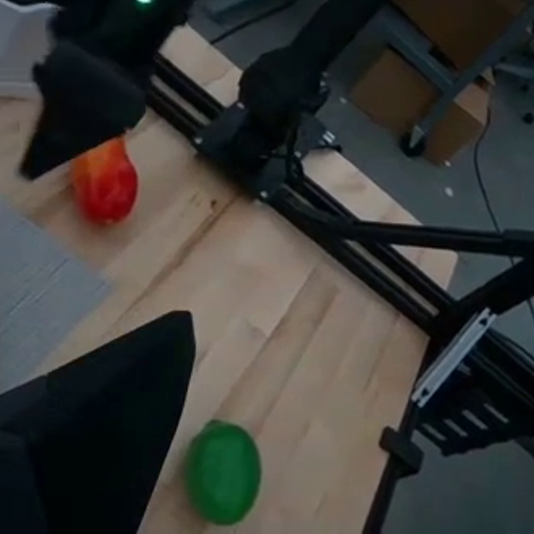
<question>Is the green fruit seen at (224, 463) located on the left relative to the gripper in this image? Write 1 for yes and 0 for no.</question>
<answer>1</answer>
<question>In this camera frame, is the green fruit seen at (224, 463) above or below where the gripper is pointing, i.e. should it move up or down?</question>
<answer>It has to go down to point at the green fruit seen at (224, 463).</answer>
<question>Determine the axial distance between the fingertips and the green fruit seen at (224, 463). (in m)</question>
<answer>I'd say 0.269 m.</answer>
